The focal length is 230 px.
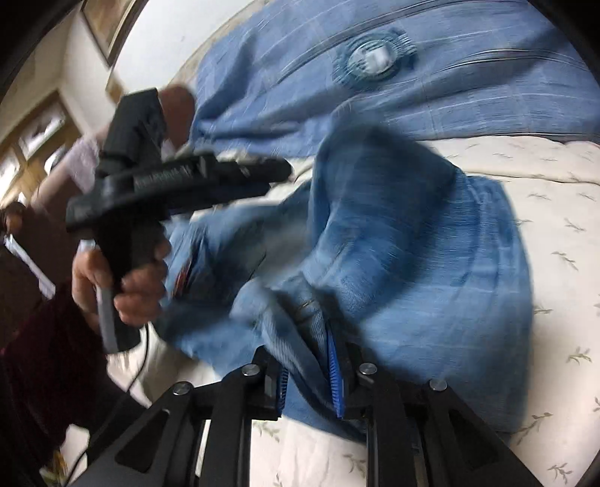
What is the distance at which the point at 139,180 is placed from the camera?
96mm

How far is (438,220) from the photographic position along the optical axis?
0.417 ft

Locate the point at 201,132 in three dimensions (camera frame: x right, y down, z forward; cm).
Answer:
(-27.6, -35.5, 50.0)

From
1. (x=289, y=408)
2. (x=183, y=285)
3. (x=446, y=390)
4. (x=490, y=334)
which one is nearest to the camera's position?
(x=446, y=390)

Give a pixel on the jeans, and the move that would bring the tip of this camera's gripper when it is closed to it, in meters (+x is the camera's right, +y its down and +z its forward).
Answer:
[394, 244], offset (0.051, -0.048, -0.004)

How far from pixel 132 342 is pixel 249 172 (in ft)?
0.541

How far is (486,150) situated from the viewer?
0.195 m

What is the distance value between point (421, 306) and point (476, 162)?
8.28 inches

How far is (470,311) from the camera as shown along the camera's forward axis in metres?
0.099

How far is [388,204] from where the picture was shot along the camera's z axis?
0.122m

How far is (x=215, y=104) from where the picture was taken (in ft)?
1.477

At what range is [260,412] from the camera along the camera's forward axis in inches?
2.63

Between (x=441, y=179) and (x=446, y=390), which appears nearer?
(x=446, y=390)

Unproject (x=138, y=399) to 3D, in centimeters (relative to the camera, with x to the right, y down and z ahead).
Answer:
(-20.7, 16.9, 19.3)

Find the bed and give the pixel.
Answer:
[563,210]

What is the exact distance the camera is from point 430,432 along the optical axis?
4.9 centimetres

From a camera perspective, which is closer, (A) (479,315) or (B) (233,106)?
(A) (479,315)

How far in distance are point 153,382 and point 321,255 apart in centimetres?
25.1

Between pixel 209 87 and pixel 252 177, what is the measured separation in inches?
20.36
